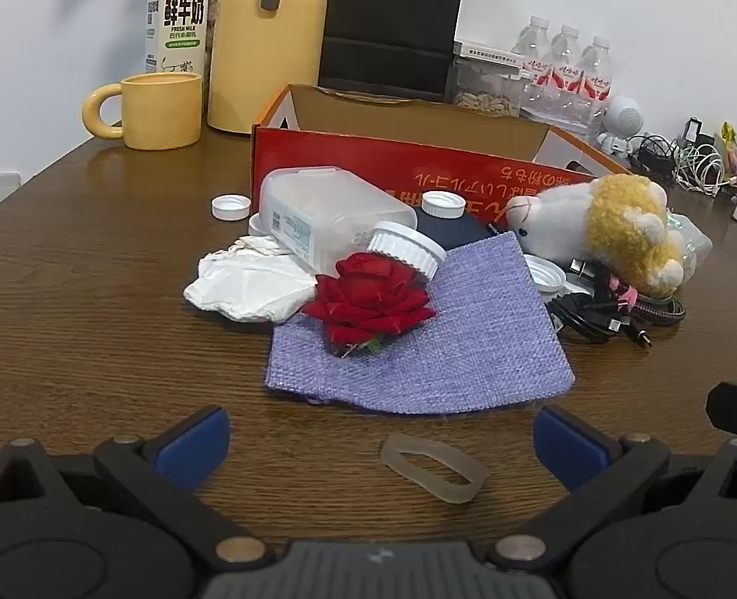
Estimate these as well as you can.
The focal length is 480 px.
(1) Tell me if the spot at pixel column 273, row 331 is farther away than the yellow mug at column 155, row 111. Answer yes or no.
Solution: no
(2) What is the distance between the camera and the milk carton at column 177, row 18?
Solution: 51.9 centimetres
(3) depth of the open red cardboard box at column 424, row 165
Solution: 32.5 centimetres
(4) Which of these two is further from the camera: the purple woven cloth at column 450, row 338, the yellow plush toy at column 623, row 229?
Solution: the yellow plush toy
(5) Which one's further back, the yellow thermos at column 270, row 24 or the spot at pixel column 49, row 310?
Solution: the yellow thermos at column 270, row 24
